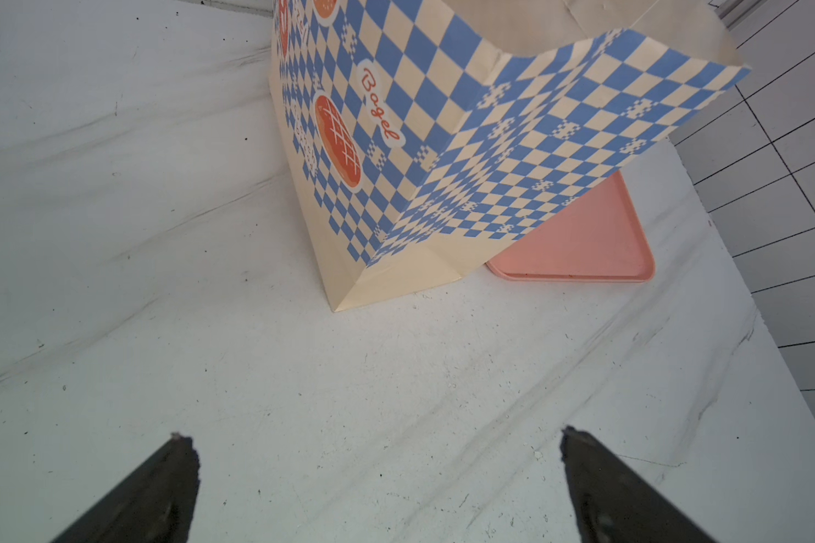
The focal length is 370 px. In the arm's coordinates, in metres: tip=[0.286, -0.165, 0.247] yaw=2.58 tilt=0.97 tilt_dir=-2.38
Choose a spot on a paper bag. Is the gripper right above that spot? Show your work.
Paper bag: at (478, 76)
Where the gripper would land: (269, 439)
Offset right in the picture ≈ 0.029 m
Offset up in the picture ≈ 0.104 m
Picture right, in the arm's axes = (cos(yaw), sin(yaw)) = (cos(2.58), sin(2.58)) = (-0.846, 0.533)
Picture up, in the arm's axes = (-sin(yaw), cos(yaw)) = (-0.533, -0.846)
Move = offset right × picture right + offset up × picture up = 0.029 × (-0.846, 0.533) + 0.104 × (-0.533, -0.846) = (-0.080, -0.073) m
Goal = tip + move = (0.286, -0.165) + (-0.080, -0.073) = (0.206, -0.238) m
Length of the move = √((-0.080)² + (-0.073)²) = 0.108 m
Lined up (within 0.02 m)? 0.108 ≥ 0.02, so no
